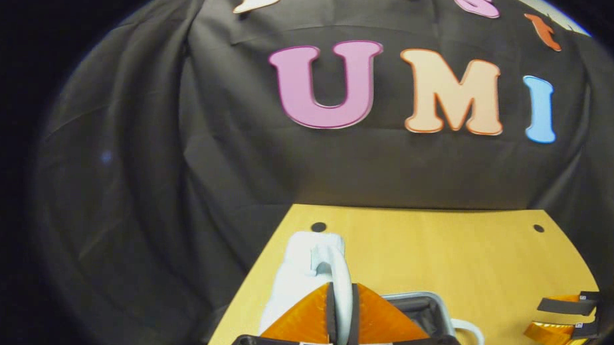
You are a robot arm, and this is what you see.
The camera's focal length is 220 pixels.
the spot at (x=410, y=332) further from lens than the spot at (x=452, y=139)
Reply YES or NO. NO.
Tell me by how much the spot at (x=191, y=158) is farther from the camera than the spot at (x=380, y=92). 22.2 cm, approximately.
Which is closer to where the photo was taken from, the spot at (x=457, y=88) or the spot at (x=203, y=154)? The spot at (x=457, y=88) is in front.
